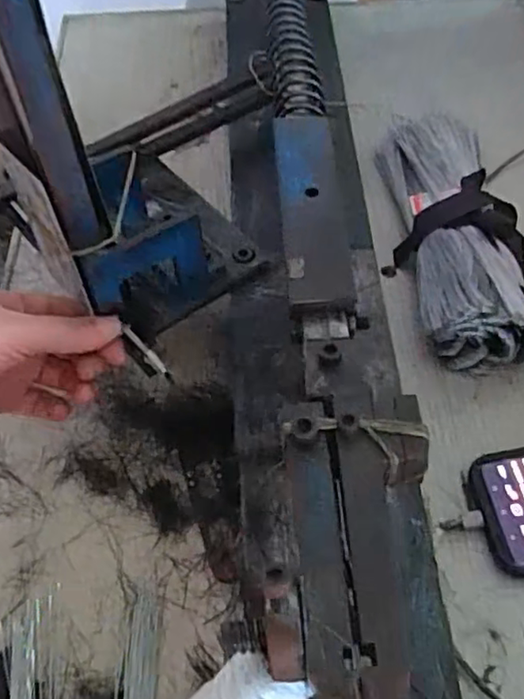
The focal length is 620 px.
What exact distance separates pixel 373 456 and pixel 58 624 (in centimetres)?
23.2

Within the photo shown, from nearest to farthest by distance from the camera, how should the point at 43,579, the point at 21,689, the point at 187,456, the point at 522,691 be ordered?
the point at 522,691 → the point at 21,689 → the point at 43,579 → the point at 187,456

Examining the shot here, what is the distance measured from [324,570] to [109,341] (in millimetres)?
213

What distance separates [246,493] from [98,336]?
12.1cm

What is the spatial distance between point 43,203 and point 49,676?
0.248 meters

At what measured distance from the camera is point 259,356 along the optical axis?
0.386 m

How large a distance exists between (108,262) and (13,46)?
0.337 ft

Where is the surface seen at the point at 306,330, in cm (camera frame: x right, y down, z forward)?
(2.0, -0.6, 26.7)

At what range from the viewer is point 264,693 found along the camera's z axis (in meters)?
0.196

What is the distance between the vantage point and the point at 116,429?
42.3 centimetres

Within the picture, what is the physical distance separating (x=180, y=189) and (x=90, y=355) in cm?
16.0

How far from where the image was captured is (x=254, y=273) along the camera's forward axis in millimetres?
421

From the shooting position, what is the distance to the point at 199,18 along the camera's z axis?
29.66 inches

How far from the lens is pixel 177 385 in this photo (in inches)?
17.33

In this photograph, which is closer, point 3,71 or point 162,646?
point 3,71

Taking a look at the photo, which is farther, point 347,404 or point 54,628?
point 54,628

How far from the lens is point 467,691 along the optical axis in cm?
29.6

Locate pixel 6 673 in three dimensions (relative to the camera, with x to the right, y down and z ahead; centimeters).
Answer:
(-13.7, 17.7, 33.1)

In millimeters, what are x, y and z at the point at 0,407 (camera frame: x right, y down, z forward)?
(-152, 37, 381)

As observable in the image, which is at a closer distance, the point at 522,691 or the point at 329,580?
the point at 329,580

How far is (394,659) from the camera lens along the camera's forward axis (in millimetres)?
178

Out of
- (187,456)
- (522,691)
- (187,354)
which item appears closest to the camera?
(522,691)

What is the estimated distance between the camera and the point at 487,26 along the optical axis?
656 millimetres
